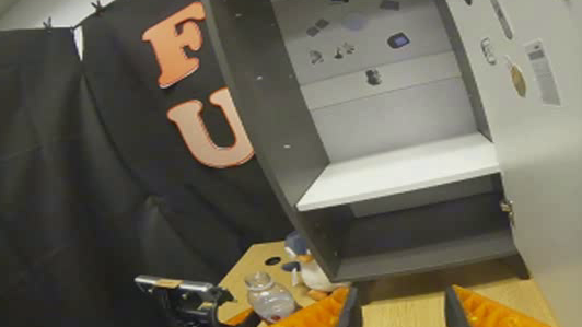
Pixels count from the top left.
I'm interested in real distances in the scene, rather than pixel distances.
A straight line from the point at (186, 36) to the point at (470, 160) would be 40.4 in long.
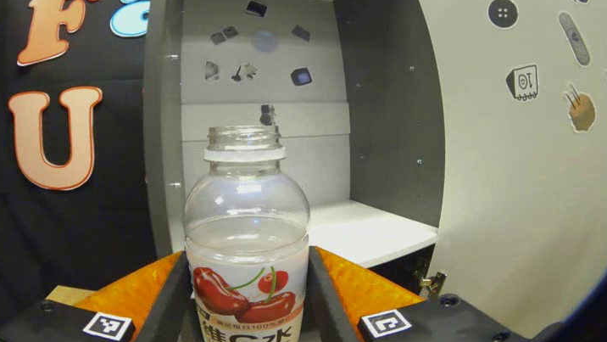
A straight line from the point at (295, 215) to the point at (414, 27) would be 15.9 in long.
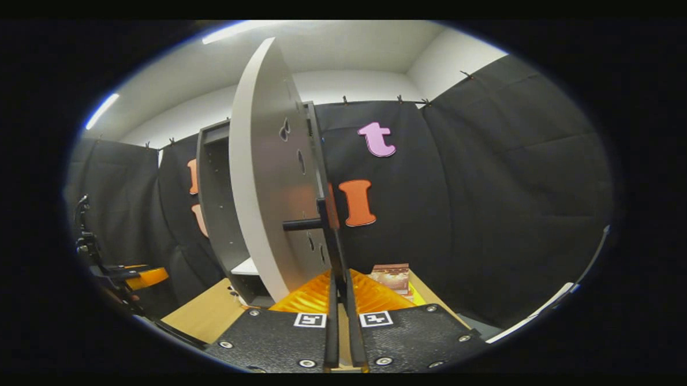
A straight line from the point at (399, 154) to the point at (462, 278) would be 40.5 in long.
